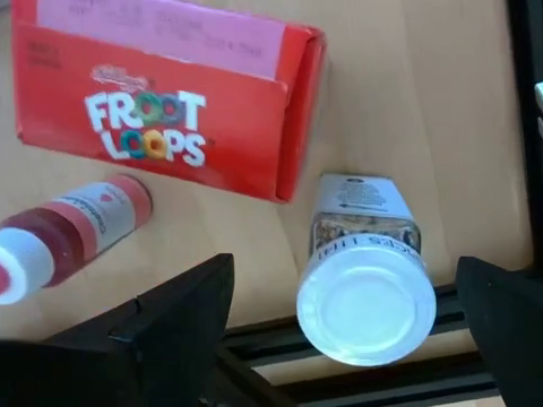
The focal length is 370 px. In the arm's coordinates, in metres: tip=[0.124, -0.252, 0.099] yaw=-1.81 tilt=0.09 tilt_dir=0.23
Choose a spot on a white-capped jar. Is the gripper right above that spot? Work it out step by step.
White-capped jar: at (364, 288)
Going straight down, the gripper lands at: (343, 268)
Gap right in the image ≈ 0.007 m
Gap up in the image ≈ -0.007 m
Image right, in the arm's axes = (cos(yaw), sin(yaw)) = (cos(-1.81), sin(-1.81)) = (-0.237, -0.972)
Image up, in the arm's axes = (-sin(yaw), cos(yaw)) = (0.972, -0.237)
Move = gap right × image right + gap up × image up = 0.007 × (-0.237, -0.972) + (-0.007) × (0.972, -0.237) = (-0.008, -0.005) m
Goal = tip + move = (0.124, -0.252) + (-0.008, -0.005) = (0.116, -0.257) m
Distance to move = √((-0.008)² + (-0.005)²) = 0.009 m
Lined up (within 0.02 m)? 0.009 < 0.02, so yes
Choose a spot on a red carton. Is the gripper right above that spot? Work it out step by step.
Red carton: at (165, 107)
Going straight down, the gripper lands at: (343, 268)
Gap right in the image ≈ -0.042 m
Gap up in the image ≈ 0.047 m
Image right, in the arm's axes = (cos(yaw), sin(yaw)) = (cos(-1.81), sin(-1.81)) = (-0.237, -0.972)
Image up, in the arm's axes = (-sin(yaw), cos(yaw)) = (0.972, -0.237)
Move = gap right × image right + gap up × image up = -0.042 × (-0.237, -0.972) + 0.047 × (0.972, -0.237) = (0.056, 0.030) m
Goal = tip + move = (0.124, -0.252) + (0.056, 0.030) = (0.180, -0.222) m
Distance to move = √(0.056² + 0.030²) = 0.064 m
Lined up (within 0.02 m)? 0.064 ≥ 0.02, so no
